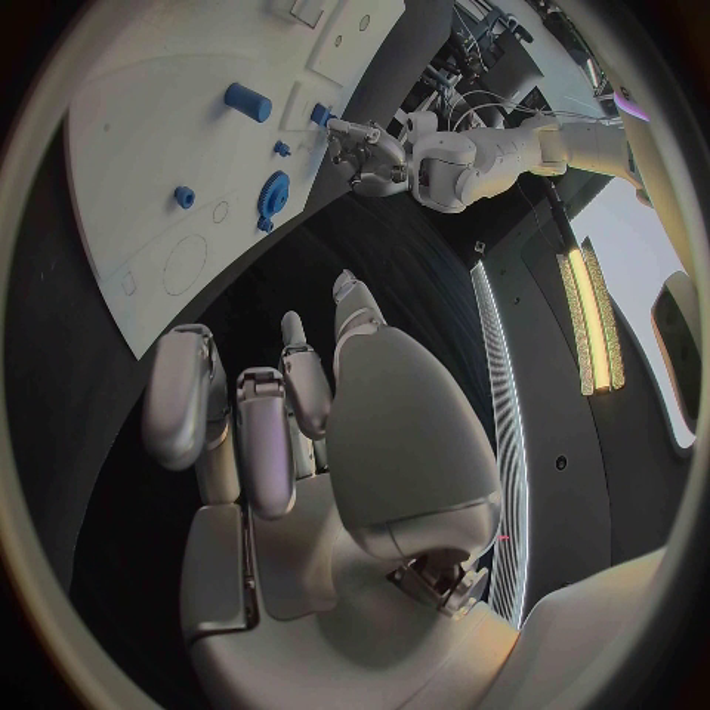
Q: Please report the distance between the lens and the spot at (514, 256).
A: Around 6.1 ft.
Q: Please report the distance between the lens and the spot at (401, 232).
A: Around 5.2 ft.
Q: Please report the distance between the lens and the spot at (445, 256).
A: Around 6.9 ft.
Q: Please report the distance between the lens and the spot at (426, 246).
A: Around 6.0 ft.
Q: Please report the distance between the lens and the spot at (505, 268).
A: Around 6.4 ft.
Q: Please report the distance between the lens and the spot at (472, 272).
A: Around 8.3 ft.
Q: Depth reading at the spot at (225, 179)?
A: Around 0.5 ft.
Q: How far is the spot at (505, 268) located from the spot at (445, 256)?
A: Around 2.6 ft.
